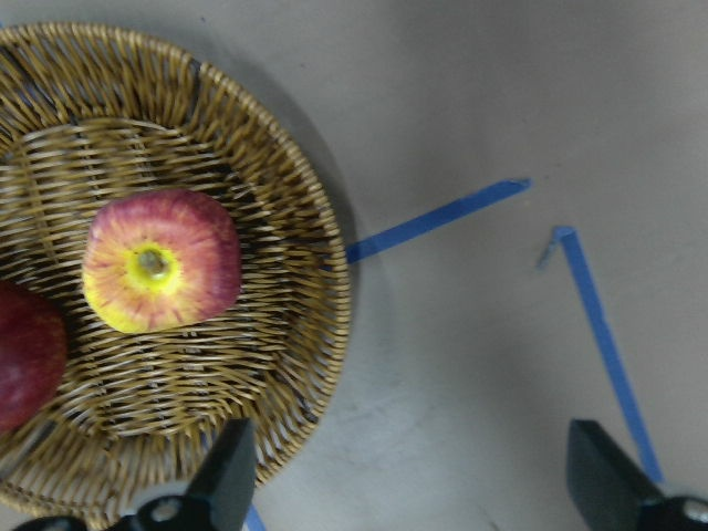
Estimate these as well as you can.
Query: At what distance from the camera does the spot at pixel [498, 51] appear (inches)?
Result: About 11 inches.
Query: From where the camera is, is the spot at pixel [195, 201] the more distant one compared to the spot at pixel [439, 198]?
Result: No.
Query: Give me the depth of the spot at pixel [41, 45]. In inches, please.
Result: About 9 inches.
Query: Along the viewing direction, how far away is the spot at pixel [163, 321] (inches)?
Result: About 9 inches.
Query: Find the distance between the spot at pixel [574, 177] and the spot at pixel [41, 45]. In inches, please.
Result: About 11 inches.
Query: What's the camera's distance to the spot at pixel [574, 177] (inches)?
Result: About 11 inches.
Query: what is distance of the spot at pixel [299, 438] to the camera
In inches, please.
Result: About 10 inches.
